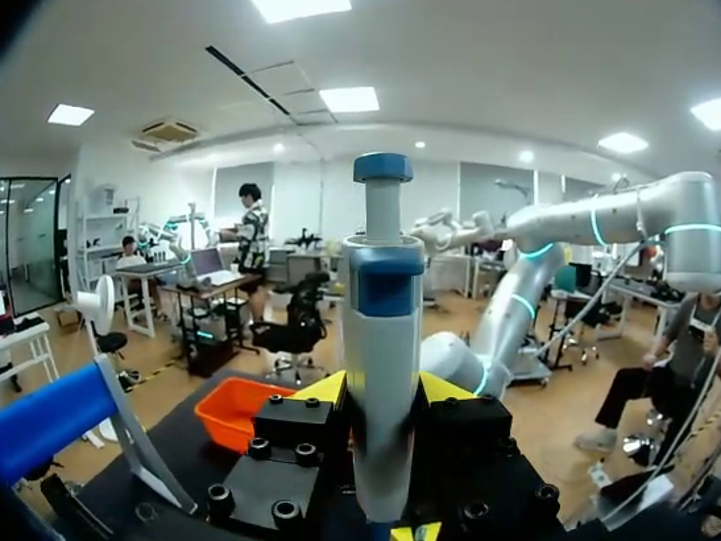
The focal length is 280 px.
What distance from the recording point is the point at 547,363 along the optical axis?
2.09 meters

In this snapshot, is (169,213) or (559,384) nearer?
(559,384)

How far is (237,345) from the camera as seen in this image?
99.59 inches

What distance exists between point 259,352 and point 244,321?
48.8cm

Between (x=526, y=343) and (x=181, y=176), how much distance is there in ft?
20.86

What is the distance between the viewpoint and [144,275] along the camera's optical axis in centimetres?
233.2

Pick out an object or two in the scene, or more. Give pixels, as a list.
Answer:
- pipette [384, 334]

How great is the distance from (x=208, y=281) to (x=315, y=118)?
2.61m

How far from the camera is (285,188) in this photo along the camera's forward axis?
208.01 inches

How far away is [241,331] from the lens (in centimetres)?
262.2

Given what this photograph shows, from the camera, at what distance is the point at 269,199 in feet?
17.57

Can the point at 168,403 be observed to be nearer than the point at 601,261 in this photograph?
Yes

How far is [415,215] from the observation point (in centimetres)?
495.0

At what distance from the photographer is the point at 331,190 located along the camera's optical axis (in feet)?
16.86

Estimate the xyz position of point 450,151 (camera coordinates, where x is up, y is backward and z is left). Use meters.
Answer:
(2.004, -4.216, -1.476)

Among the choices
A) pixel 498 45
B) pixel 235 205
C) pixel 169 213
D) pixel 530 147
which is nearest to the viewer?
pixel 498 45

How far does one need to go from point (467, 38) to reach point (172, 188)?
553.9 centimetres

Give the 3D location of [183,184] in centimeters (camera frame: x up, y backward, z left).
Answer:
(179.6, -486.8, 376.6)
